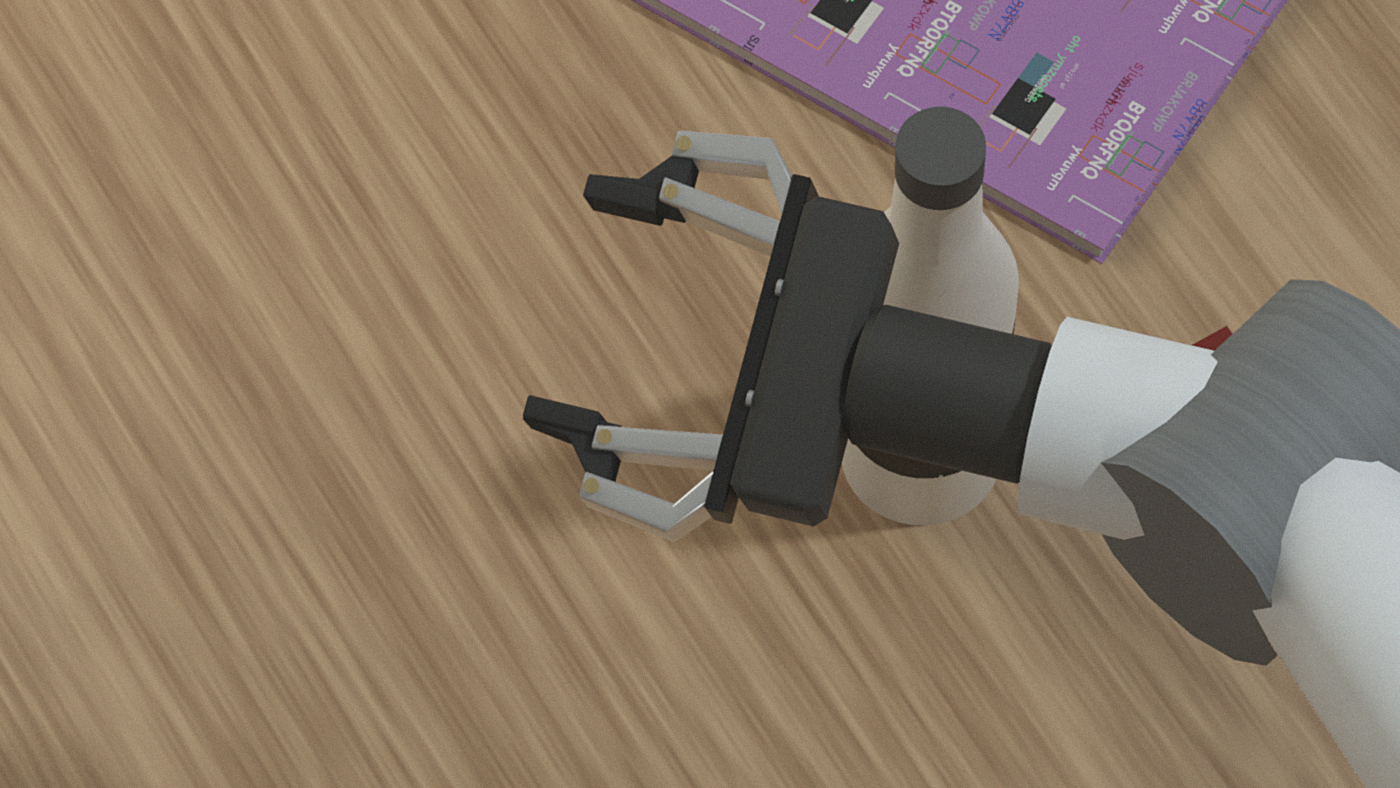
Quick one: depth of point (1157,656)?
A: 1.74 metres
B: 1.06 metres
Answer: A: 1.74 metres
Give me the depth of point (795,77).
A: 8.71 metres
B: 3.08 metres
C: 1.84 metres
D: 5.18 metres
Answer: C: 1.84 metres
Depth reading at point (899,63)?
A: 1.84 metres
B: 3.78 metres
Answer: A: 1.84 metres
